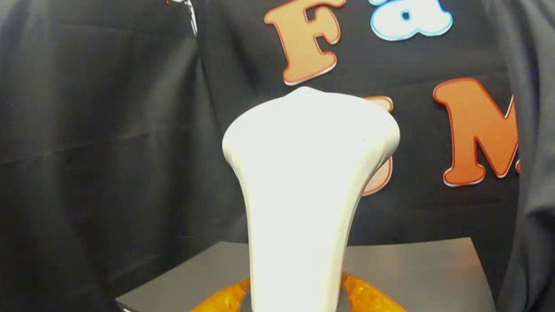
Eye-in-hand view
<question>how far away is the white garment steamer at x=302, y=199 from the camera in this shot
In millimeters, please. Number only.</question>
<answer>118</answer>
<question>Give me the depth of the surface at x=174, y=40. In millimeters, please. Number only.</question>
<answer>978</answer>
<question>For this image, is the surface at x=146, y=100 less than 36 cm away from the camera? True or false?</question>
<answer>false</answer>
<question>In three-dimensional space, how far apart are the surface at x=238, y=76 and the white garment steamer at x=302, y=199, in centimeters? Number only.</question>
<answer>101.7</answer>
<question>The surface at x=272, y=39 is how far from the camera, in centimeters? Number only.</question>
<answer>93.8</answer>
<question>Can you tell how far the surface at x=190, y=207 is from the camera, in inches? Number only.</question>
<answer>34.9</answer>
